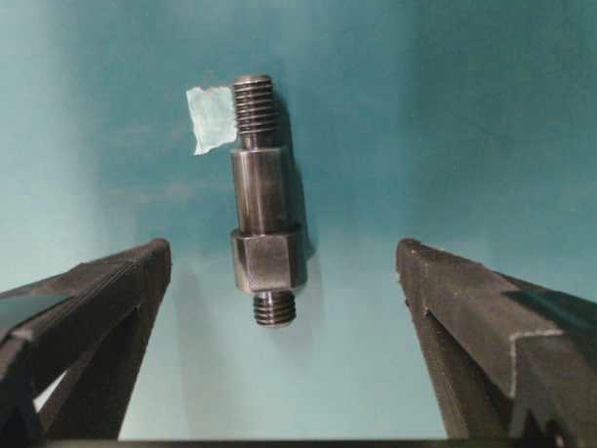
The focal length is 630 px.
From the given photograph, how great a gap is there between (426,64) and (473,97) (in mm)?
16

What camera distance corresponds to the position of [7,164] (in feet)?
0.57

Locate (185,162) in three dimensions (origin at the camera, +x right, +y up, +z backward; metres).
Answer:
(-0.031, 0.017, -0.176)

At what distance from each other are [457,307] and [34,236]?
0.12 metres

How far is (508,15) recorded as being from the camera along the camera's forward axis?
16.8cm

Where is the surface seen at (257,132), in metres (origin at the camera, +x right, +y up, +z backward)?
(-0.011, 0.024, -0.164)

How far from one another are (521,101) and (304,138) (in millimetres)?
60

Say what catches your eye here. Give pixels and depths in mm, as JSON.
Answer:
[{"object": "tape scrap", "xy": [211, 118], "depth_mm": 173}, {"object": "shaft", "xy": [262, 201], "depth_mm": 166}]

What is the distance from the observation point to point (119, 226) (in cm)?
18.0

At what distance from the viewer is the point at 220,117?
17.3 cm

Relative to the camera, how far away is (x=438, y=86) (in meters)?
0.17

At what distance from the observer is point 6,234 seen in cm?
18.0

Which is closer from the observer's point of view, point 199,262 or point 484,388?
point 484,388

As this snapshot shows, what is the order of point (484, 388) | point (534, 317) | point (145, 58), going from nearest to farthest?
1. point (534, 317)
2. point (484, 388)
3. point (145, 58)

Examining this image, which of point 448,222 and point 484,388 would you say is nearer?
point 484,388

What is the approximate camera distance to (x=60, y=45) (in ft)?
0.55

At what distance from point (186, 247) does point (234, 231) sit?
0.058ft

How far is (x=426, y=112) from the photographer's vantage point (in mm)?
174
